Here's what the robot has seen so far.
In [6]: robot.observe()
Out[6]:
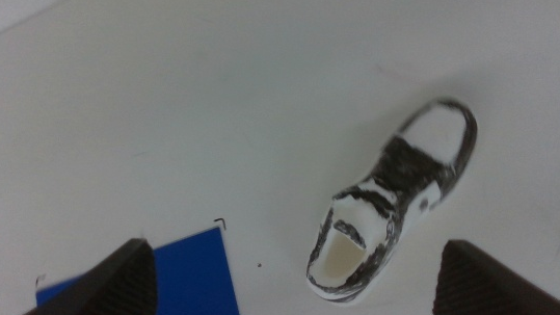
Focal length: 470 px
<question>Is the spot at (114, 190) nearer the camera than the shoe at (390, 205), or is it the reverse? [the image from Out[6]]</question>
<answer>shoe at (390, 205)</answer>
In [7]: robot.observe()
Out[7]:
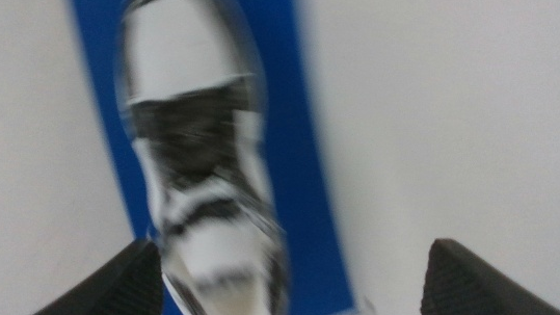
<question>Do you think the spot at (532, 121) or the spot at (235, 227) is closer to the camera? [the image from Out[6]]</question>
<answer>spot at (532, 121)</answer>
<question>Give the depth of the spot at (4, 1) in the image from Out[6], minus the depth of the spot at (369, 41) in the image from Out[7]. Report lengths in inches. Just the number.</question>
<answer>9.5</answer>
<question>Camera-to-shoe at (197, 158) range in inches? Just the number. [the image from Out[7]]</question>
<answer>7.0</answer>
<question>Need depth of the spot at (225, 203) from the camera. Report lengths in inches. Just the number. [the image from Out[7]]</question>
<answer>6.9</answer>
